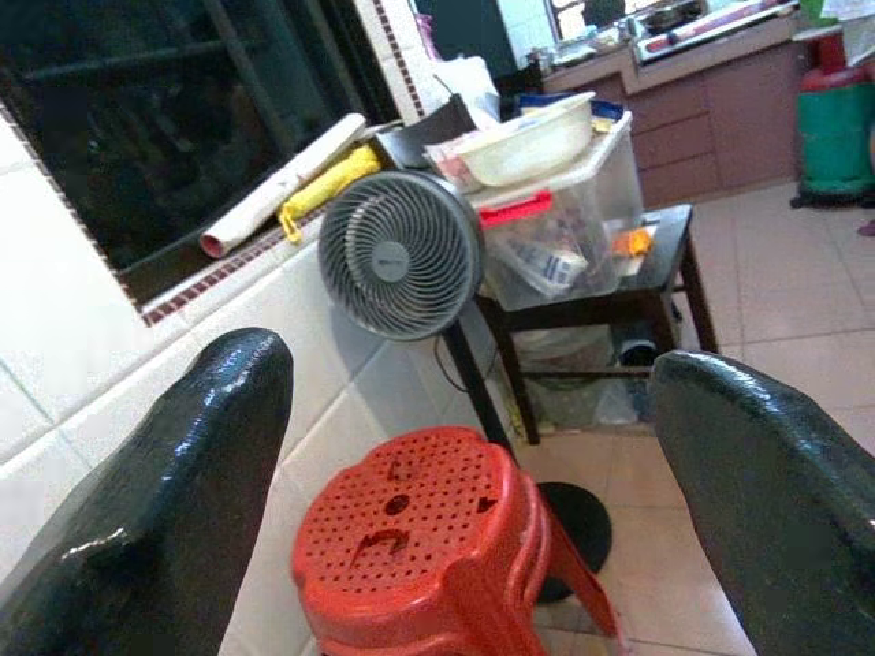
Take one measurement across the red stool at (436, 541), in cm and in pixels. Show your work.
Real size ~ 35.4 cm
Edges: (295, 541), (569, 541)
Size in pixels = 569 - 295 = 274 px
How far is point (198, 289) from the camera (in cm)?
74.2
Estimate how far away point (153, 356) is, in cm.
67.2
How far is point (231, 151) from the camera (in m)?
0.905
